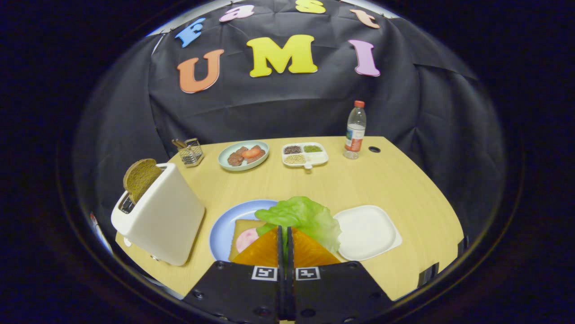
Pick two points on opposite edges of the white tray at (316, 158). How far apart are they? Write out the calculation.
Real size ≈ 16.7 cm
Opposite edges: (281, 155), (328, 155)
Size in pixels = 328 - 281 = 47 px
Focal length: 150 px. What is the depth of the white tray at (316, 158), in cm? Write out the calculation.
Depth = focal length × real size / size in pixels = 150 × 16.7 / 47 = 53.3 cm
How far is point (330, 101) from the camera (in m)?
0.702
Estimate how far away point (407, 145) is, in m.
0.769
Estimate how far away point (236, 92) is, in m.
0.637
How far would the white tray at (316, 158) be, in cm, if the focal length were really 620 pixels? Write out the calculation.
Depth = focal length × real size / size in pixels = 620 × 16.7 / 47 = 220.3 cm
